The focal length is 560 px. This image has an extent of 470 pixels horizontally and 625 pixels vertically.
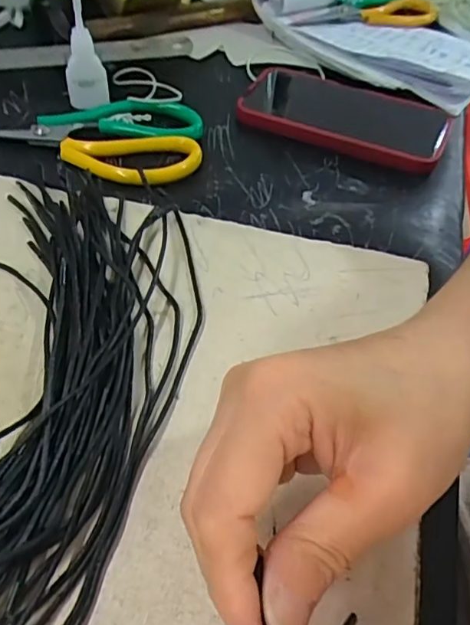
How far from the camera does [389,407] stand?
15.8 cm

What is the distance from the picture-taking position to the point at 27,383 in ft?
0.859

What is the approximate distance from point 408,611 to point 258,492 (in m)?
0.109

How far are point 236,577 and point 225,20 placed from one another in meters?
0.578

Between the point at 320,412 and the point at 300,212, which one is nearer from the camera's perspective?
the point at 320,412

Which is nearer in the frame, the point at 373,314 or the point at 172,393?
the point at 172,393

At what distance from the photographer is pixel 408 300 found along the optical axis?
1.041 ft

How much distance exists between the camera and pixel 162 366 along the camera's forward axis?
27.4 cm

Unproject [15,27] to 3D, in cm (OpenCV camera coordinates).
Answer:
(-21.2, -27.3, 56.0)

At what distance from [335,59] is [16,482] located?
47.7 centimetres

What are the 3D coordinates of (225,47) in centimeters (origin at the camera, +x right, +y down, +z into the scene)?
(-1.0, -25.2, 56.1)

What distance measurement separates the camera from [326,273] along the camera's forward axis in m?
0.330

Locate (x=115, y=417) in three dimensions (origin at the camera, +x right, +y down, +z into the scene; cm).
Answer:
(-5.4, 4.8, 24.8)

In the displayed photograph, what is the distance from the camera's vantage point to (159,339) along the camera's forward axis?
0.284 m

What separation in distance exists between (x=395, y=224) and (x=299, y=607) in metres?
0.303

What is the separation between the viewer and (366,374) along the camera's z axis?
16.1cm

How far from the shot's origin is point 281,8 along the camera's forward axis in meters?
0.557

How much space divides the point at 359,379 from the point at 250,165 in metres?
0.312

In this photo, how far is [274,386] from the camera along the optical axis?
0.508ft

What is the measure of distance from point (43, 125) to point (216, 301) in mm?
231

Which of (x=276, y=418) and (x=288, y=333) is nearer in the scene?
(x=276, y=418)

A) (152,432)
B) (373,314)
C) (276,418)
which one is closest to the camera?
(276,418)

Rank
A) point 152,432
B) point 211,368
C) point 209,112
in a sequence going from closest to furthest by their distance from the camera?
point 152,432 < point 211,368 < point 209,112
